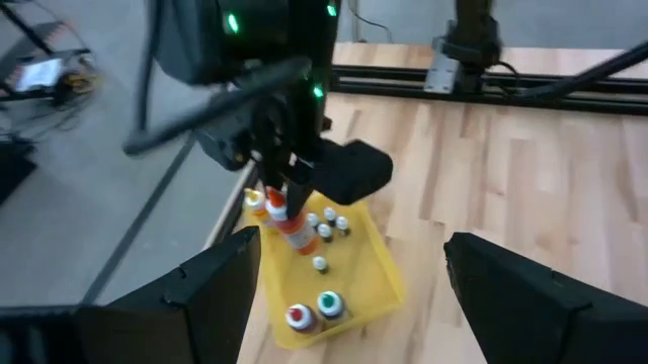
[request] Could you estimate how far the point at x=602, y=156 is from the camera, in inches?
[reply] 21.3 in
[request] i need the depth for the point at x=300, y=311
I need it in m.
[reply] 0.406 m
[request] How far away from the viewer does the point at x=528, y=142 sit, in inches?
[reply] 23.0 in
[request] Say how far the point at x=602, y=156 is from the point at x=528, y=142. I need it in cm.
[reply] 11.3 cm
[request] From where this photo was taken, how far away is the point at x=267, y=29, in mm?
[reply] 191 mm
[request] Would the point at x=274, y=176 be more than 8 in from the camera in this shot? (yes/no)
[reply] Yes
